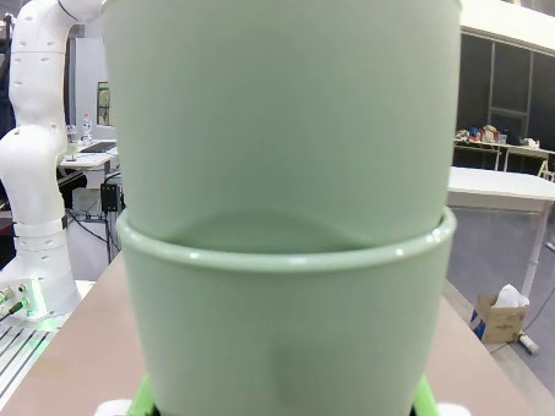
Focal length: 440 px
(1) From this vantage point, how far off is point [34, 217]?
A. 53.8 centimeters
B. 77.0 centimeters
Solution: B. 77.0 centimeters
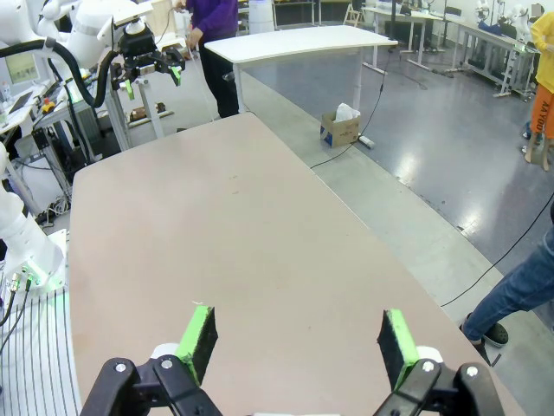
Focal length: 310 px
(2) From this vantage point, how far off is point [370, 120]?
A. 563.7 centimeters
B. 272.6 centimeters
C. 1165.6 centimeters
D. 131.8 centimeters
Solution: B. 272.6 centimeters
